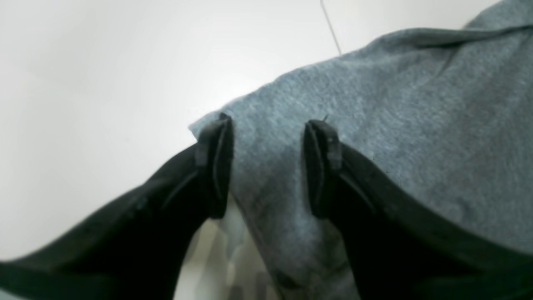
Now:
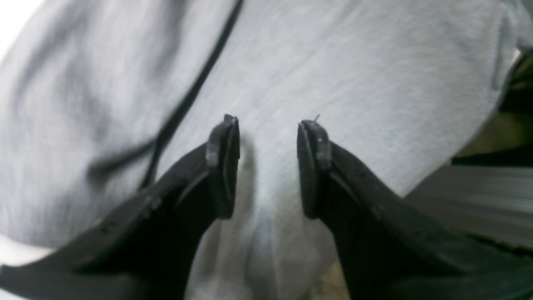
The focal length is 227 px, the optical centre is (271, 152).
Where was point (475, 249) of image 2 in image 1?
on the gripper
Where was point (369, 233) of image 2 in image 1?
on the gripper
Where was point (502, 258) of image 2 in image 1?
on the gripper
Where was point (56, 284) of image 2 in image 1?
on the gripper
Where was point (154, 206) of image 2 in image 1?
on the gripper
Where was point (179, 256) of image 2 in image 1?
on the gripper
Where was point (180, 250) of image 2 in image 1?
on the gripper
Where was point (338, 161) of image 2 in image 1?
on the gripper
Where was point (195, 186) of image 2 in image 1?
on the gripper
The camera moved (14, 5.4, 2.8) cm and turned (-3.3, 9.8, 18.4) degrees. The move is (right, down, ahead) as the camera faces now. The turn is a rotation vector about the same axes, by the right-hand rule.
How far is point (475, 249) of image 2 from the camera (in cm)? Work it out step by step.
Same point in image 1: it moves with the camera, so can't triangulate
Estimated depth: about 4.8 cm
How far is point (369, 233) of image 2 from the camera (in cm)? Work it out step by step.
Same point in image 1: it moves with the camera, so can't triangulate
Estimated depth: about 6.4 cm
